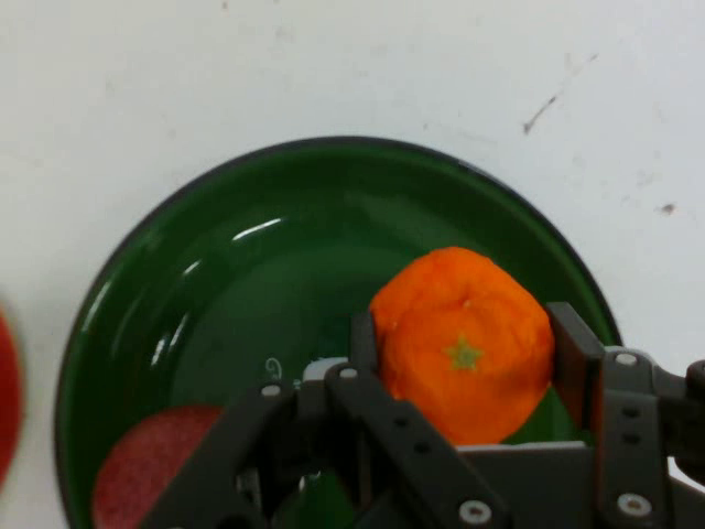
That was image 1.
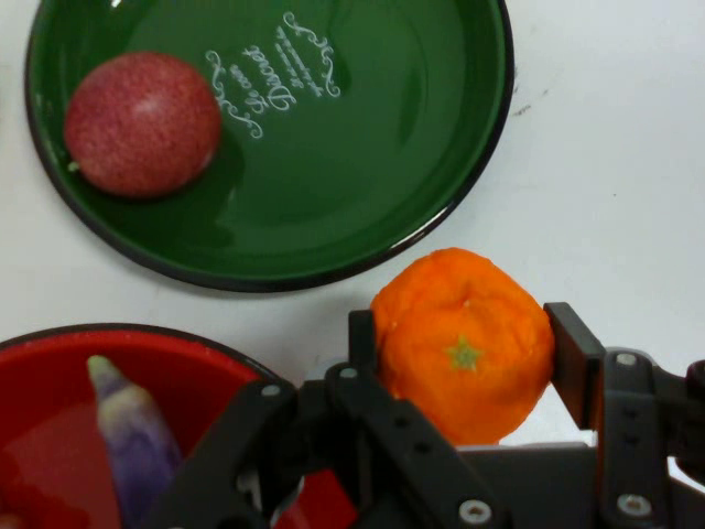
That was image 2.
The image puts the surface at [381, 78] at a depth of 32.9 cm.
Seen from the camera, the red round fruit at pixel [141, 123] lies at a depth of 26.9 cm.
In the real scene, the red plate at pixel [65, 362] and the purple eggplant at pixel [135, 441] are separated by 4.6 cm, point to point.
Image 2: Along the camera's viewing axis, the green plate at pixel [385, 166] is 31.6 cm out.
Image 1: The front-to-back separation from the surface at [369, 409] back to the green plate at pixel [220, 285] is 17.1 cm.
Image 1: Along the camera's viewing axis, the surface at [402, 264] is 29.3 cm out.
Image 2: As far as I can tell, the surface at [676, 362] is 29.5 cm from the camera.
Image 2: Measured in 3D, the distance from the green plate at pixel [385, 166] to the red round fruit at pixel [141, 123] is 11.2 cm.
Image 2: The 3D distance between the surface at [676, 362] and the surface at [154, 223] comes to 24.1 cm.
